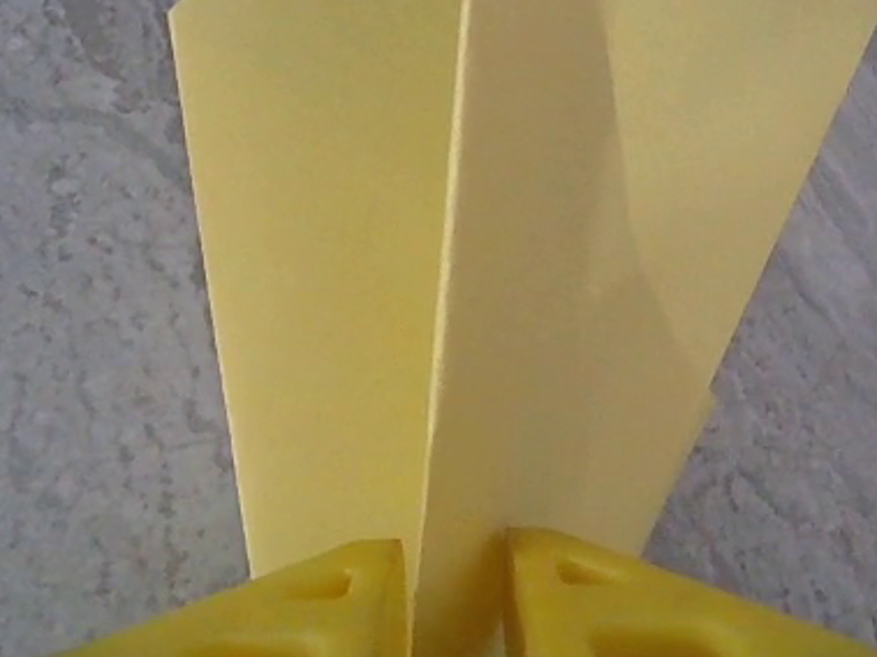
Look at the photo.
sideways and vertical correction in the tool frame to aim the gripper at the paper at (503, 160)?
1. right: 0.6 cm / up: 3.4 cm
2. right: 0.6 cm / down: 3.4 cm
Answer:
1.
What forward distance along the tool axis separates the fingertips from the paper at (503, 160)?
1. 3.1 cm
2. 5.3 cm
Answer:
1.
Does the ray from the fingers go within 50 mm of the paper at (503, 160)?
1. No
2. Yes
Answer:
2.
